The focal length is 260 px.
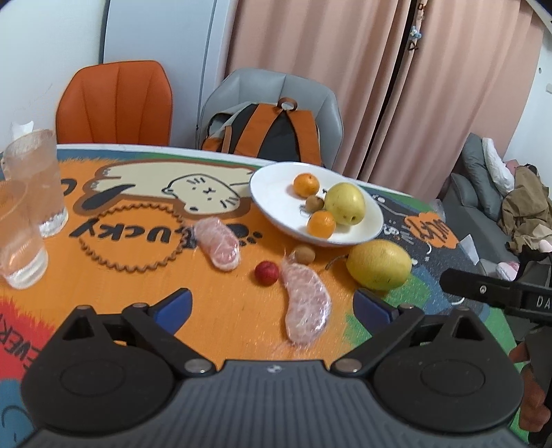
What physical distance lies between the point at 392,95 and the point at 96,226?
170.9cm

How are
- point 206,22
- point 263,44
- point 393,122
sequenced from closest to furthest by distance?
point 206,22 → point 263,44 → point 393,122

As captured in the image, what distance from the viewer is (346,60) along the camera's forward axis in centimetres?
124.7

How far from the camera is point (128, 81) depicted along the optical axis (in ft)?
2.55

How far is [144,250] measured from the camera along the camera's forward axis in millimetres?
279

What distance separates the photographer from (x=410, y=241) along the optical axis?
0.41 m

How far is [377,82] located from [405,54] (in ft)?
0.96

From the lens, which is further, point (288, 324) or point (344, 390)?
point (288, 324)

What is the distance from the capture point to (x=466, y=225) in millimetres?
1523

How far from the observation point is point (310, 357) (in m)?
0.22

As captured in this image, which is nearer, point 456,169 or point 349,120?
point 349,120

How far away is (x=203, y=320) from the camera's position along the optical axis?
0.758 feet

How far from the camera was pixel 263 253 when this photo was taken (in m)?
0.32

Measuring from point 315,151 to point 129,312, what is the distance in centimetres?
73.7

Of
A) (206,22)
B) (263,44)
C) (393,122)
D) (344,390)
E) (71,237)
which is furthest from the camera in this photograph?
(393,122)

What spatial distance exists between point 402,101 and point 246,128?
1.24m

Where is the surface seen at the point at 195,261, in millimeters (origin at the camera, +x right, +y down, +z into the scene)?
(-89, 37, 286)

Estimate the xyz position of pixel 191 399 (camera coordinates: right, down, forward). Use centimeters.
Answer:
(-1.8, 3.8, 4.6)

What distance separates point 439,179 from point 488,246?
0.75m

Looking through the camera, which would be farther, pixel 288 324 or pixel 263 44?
pixel 263 44

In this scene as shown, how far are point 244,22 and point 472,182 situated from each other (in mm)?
2035

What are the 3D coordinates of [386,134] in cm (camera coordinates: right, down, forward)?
(77.0, -63.8, 153.0)

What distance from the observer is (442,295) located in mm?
322
